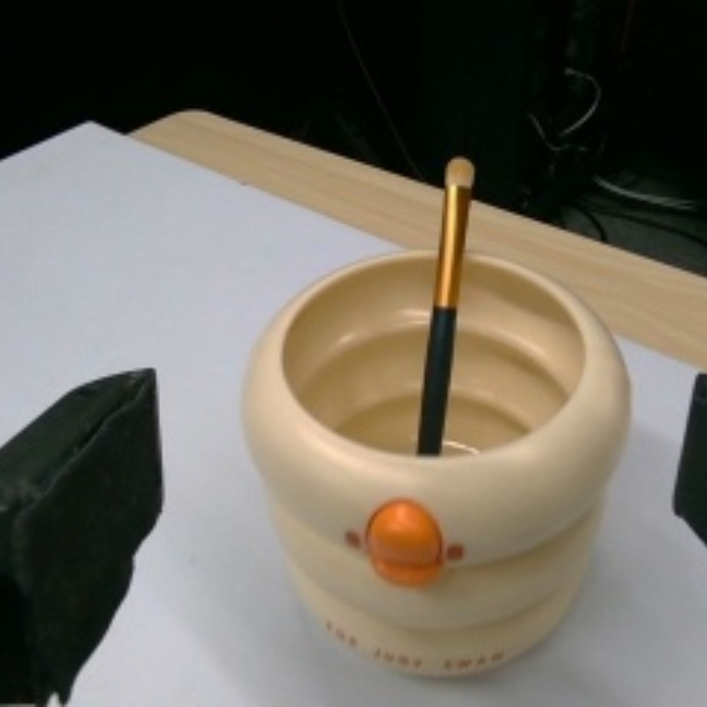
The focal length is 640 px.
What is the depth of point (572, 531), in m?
0.160
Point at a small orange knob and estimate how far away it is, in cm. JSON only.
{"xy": [405, 531], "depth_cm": 13.7}
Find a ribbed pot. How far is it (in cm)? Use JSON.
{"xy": [434, 487], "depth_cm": 13.8}
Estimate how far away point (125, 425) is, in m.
0.081
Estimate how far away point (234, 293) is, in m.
0.354
